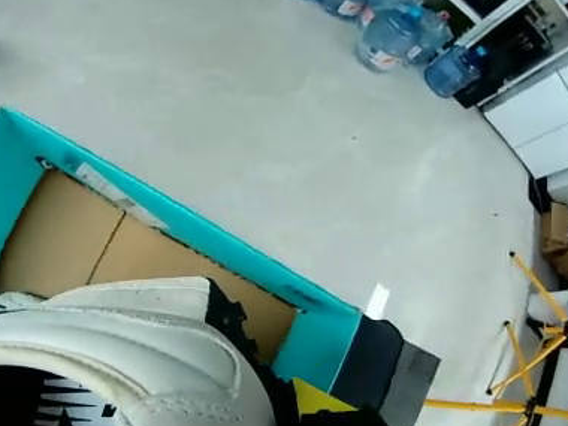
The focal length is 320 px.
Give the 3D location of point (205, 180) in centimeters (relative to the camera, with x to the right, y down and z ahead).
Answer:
(-30.6, -13.5, 121.2)

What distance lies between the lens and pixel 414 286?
1414 millimetres

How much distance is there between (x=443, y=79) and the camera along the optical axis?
186.1 centimetres

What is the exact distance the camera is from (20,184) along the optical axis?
283 mm

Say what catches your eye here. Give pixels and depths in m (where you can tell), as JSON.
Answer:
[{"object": "shoebox", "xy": [162, 247], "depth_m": 0.362}, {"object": "sneaker", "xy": [48, 377]}]

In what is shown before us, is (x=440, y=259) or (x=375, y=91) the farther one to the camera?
(x=375, y=91)

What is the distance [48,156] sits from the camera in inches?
10.92

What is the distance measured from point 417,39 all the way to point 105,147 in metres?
1.68

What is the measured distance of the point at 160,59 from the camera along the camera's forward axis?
1306 mm

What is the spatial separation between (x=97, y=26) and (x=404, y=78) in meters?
1.84

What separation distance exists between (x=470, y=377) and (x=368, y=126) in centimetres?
152.7

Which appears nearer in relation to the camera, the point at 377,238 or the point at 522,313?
the point at 377,238

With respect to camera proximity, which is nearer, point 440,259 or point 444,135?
point 440,259

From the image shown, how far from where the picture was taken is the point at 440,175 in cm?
168.6

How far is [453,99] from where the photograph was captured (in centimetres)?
200.2

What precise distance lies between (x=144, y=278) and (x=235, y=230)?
855 mm

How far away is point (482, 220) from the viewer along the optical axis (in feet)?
5.70

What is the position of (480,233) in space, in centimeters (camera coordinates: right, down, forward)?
(123.5, 8.2, 169.8)
